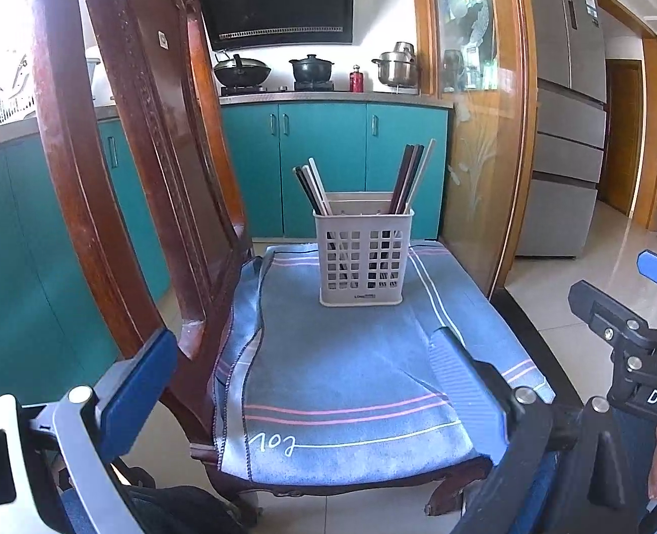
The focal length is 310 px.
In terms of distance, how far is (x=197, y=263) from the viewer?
324 mm

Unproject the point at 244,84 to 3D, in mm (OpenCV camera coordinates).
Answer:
(-438, -972, 1401)

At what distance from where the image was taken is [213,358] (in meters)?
0.314

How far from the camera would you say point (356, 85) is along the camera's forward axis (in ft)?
5.412

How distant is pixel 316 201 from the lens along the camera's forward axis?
41.4cm

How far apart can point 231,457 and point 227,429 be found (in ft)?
0.111

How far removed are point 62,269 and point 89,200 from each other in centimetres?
68.2

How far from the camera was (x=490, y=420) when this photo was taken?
69 mm

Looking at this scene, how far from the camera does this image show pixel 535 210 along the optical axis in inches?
55.29

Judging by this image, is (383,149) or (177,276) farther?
(383,149)

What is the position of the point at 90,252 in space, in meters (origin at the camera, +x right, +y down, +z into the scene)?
(-0.152, -0.006, 0.156)

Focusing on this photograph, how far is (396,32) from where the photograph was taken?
5.062 feet

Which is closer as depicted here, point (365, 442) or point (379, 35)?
point (365, 442)

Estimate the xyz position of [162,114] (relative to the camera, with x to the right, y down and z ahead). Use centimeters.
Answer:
(-17.3, -15.9, 26.3)

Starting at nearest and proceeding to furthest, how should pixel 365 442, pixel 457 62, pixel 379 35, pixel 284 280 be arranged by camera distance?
pixel 365 442 → pixel 284 280 → pixel 457 62 → pixel 379 35

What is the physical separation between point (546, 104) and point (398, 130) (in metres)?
0.851

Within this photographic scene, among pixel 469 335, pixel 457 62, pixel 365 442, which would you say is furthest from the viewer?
pixel 457 62

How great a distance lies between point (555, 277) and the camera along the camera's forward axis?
1391 millimetres

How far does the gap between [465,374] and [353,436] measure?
25.4 centimetres

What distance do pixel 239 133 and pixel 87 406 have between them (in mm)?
1536

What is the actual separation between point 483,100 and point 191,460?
1599 millimetres

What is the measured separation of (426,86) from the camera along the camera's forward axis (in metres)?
1.612

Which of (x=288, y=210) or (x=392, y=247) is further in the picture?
(x=288, y=210)
